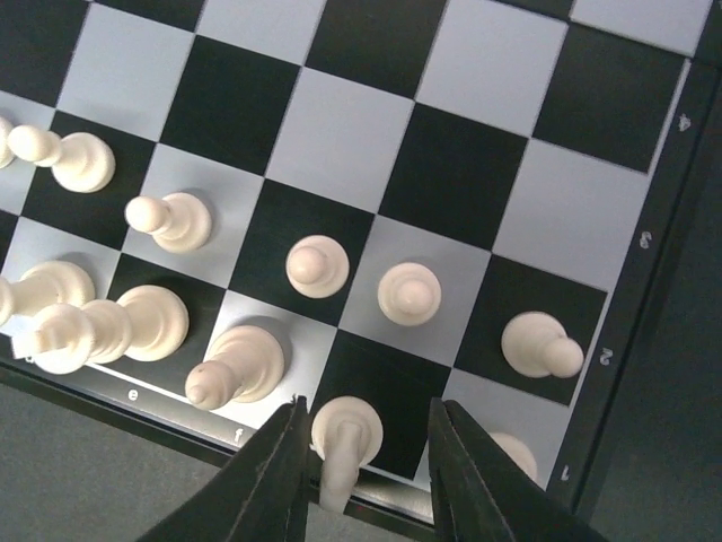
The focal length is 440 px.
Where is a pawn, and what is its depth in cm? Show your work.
Position in the image: (178, 223)
Edge pixels: (168, 195), (168, 251)
Apparent size = 251 - 195 = 56 px
True size ~ 1.4 cm
Depth = focal length * true size / apparent size = 440 * 1.4 / 56 = 11.0 cm
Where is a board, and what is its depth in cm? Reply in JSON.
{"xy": [502, 146], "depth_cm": 11.4}
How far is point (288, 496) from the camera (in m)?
0.08
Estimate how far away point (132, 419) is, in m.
0.12
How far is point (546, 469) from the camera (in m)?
0.11
